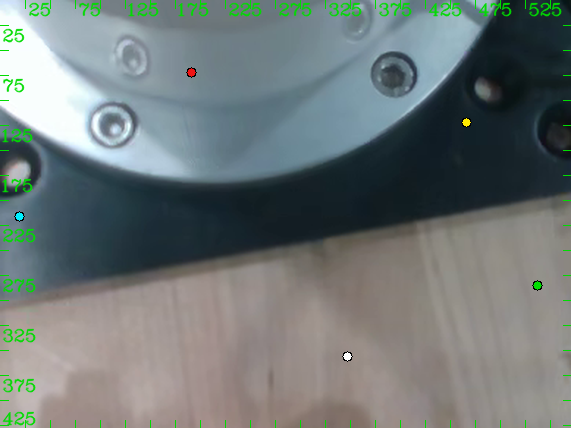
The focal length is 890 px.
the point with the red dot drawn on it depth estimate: 11.9 centimetres
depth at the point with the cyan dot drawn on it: 17.5 centimetres
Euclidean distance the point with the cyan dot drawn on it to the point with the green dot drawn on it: 10.4 centimetres
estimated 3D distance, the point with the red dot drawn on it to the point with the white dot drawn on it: 7.9 centimetres
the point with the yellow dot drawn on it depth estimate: 18.1 centimetres
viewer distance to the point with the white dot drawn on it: 17.8 centimetres
